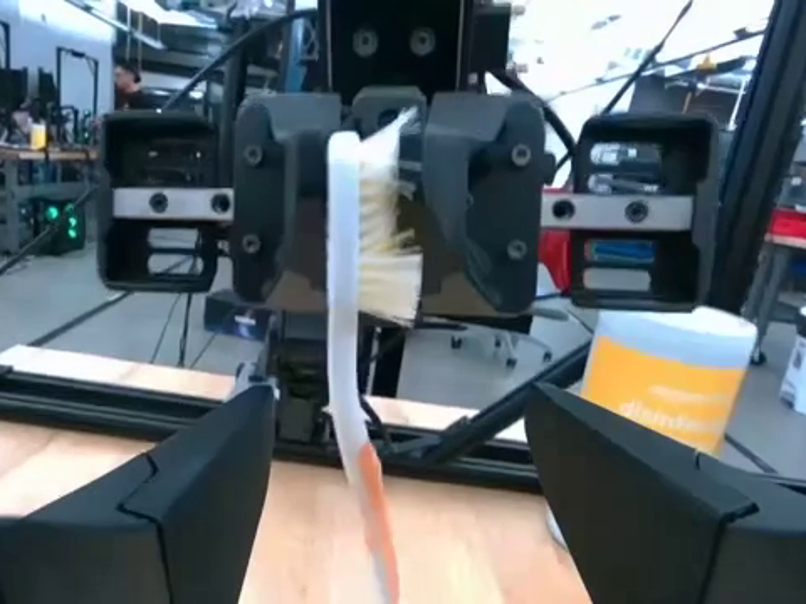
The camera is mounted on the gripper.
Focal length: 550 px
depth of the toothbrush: 95mm
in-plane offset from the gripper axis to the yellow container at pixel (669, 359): right: 218mm / down: 110mm
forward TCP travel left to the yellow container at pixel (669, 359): 252mm
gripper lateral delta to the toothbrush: left: 2mm
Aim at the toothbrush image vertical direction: up
